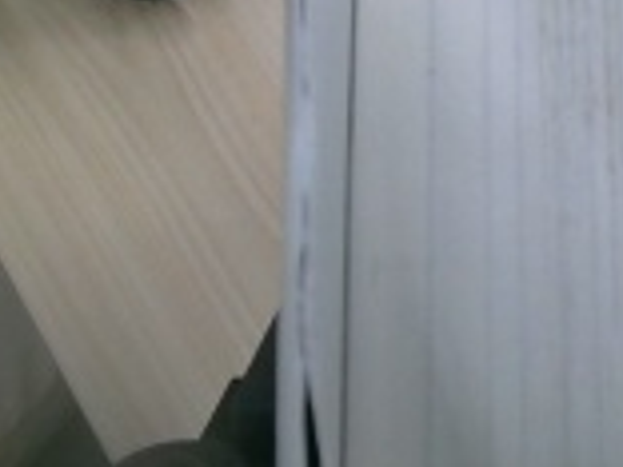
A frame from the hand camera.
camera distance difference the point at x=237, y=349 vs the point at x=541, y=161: 9 inches
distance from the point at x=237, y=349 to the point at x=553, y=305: 9 inches
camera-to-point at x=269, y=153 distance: 12 inches
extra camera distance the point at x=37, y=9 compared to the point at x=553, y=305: 10 inches
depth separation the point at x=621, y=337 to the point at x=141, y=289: 9 inches
